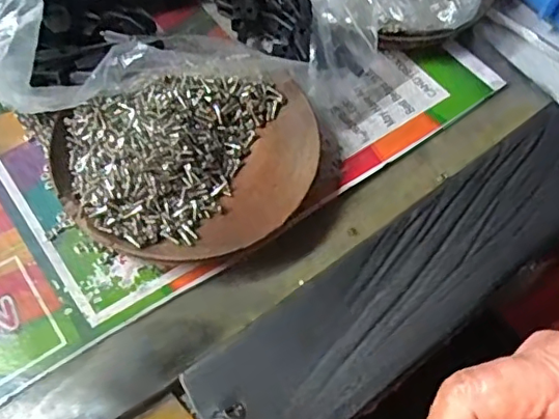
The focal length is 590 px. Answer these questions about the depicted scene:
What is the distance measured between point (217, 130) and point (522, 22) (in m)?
0.20

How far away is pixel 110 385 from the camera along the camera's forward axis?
221mm

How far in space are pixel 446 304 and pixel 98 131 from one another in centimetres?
16.5

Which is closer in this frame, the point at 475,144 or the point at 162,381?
the point at 162,381

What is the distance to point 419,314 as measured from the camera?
23.9 centimetres

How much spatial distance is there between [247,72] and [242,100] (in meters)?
0.01

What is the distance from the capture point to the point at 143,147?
0.827 feet

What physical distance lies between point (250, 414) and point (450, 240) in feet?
0.37

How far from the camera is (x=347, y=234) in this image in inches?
10.42

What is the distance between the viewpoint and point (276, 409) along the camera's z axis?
8.55 inches

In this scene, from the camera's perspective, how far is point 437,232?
0.843ft

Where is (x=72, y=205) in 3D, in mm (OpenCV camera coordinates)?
(-86, -2, 247)

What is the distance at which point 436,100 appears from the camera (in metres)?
0.31

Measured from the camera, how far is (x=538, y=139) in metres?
0.29

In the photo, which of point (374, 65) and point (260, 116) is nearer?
point (260, 116)

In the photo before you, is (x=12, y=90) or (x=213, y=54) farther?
(x=213, y=54)

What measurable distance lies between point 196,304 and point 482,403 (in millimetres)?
115

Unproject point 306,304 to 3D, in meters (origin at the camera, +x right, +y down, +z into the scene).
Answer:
(0.011, 0.038, 0.236)

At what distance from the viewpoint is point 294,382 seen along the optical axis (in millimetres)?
222

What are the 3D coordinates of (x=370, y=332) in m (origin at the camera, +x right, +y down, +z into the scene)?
(0.036, 0.048, 0.234)

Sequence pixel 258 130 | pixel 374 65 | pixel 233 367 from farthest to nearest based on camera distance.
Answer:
pixel 374 65 → pixel 258 130 → pixel 233 367

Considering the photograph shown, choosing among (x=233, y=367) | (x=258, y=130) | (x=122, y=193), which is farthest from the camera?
(x=258, y=130)

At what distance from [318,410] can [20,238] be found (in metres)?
0.14
